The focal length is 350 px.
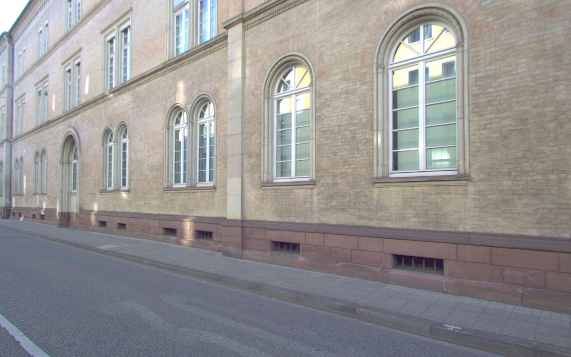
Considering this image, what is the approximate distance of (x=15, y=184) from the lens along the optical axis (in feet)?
83.6

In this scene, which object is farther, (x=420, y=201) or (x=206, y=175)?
(x=206, y=175)

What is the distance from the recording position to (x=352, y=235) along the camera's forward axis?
6750mm

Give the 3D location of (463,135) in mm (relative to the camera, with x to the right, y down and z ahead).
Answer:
(2749, -642, 5735)

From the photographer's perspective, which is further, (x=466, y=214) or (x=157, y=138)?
(x=157, y=138)

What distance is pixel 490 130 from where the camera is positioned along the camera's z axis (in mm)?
5474

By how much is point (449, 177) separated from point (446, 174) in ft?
0.21

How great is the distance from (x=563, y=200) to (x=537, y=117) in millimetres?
1140

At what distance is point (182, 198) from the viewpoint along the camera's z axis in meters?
11.1

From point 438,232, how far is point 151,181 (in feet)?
32.0

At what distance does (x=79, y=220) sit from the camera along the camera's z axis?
1645 cm

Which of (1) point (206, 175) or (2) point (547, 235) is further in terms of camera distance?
(1) point (206, 175)

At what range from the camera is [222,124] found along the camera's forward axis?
9916 millimetres

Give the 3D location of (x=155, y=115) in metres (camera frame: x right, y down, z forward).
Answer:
(-4.60, -2.18, 12.28)

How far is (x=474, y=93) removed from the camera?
562cm

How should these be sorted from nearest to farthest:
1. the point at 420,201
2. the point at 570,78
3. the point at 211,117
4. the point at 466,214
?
the point at 570,78, the point at 466,214, the point at 420,201, the point at 211,117

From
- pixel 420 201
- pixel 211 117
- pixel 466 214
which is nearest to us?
pixel 466 214

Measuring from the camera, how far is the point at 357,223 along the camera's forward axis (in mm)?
6809

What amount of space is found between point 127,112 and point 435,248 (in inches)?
482

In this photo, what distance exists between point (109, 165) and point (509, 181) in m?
15.0

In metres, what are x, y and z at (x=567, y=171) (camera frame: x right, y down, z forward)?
(3.66, -0.08, 4.90)

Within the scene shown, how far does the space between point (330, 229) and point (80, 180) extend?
47.8ft

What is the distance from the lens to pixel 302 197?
7.61m
